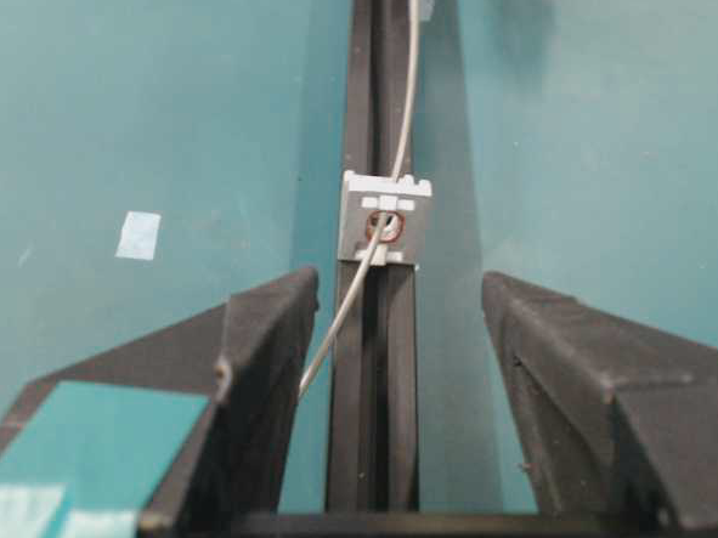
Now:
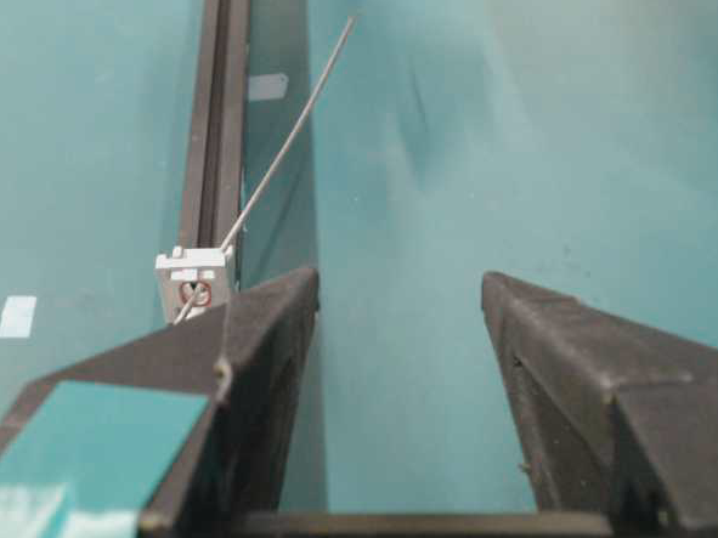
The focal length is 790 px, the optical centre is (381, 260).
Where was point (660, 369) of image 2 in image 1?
on the gripper
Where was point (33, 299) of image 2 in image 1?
[158, 219]
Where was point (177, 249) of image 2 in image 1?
[349, 174]
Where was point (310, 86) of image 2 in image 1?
[458, 10]
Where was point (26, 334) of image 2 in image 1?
[149, 256]
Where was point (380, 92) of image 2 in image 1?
[537, 25]
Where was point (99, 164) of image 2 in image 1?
[227, 73]
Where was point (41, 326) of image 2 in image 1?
[166, 248]
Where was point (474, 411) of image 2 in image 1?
hidden
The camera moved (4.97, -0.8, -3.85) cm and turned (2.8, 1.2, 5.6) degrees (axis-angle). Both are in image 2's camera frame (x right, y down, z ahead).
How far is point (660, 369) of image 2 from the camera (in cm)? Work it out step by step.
Match in image 1: it moves with the camera, so can't triangulate
Depth ≈ 8.8 cm
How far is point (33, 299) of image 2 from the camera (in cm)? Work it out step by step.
Match in image 1: (158, 219)
Lens distortion: small
Corrected for the turn = (158, 219) rotated by (-2.8, -1.2, -5.6) degrees = (139, 280)
Disparity in x = 139 − 33 = 106 px
Pixels from centre = 139 − 381 = -242 px
Depth = (focal length × move right − pixels from centre × move ahead) / disparity = (790 × 4.97 − (-242) × (-3.85)) / 106 = (3926.3 − 931.7) / 106 = 2994.6 / 106 = 28.3 cm
